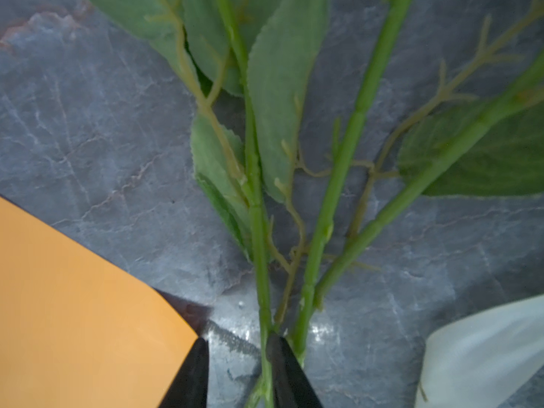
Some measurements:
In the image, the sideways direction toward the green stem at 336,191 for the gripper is right.
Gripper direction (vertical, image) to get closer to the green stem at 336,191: up.
